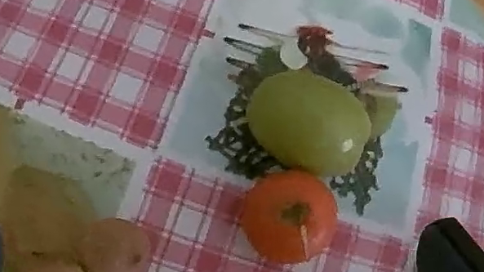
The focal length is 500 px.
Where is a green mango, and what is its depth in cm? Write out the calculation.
Position in the image: (308, 121)
Endpoints: (251, 96), (363, 149)
Span in pixels = sqrt((363 - 251)^2 + (149 - 96)^2) = 124 px
Real span: about 5.0 cm
Distance from the camera = focal length * real span / span in pixels = 500 * 5.0 / 124 = 20.2 cm
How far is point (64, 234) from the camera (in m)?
0.186
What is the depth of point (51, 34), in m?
0.219
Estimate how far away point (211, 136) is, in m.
0.214
